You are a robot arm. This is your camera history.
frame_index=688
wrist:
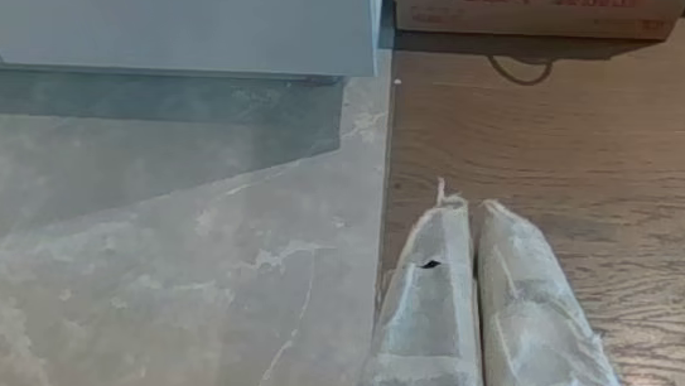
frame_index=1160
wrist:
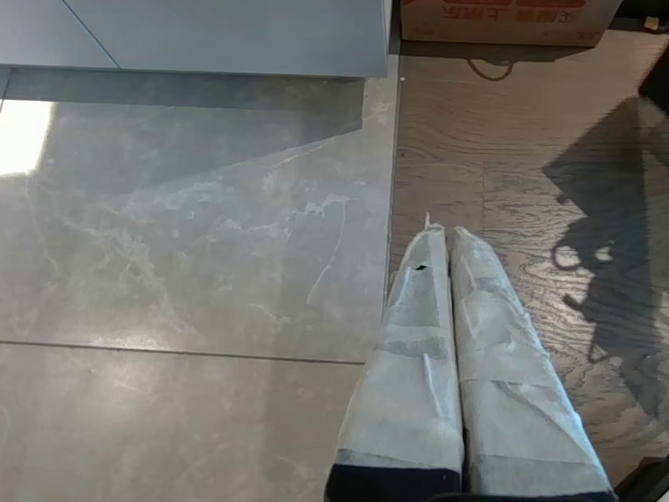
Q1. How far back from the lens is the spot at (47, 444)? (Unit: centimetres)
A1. 71 cm

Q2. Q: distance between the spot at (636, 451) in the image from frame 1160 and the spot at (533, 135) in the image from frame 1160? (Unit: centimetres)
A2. 45 cm

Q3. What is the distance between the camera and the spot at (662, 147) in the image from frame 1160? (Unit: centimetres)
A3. 72 cm

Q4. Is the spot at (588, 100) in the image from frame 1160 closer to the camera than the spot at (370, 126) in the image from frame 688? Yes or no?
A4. yes

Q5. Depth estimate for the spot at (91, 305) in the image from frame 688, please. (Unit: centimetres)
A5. 79 cm

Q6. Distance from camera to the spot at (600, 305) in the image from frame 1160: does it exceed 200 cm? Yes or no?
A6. no

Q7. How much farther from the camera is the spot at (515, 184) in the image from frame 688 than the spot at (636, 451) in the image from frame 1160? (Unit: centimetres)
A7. 23 cm

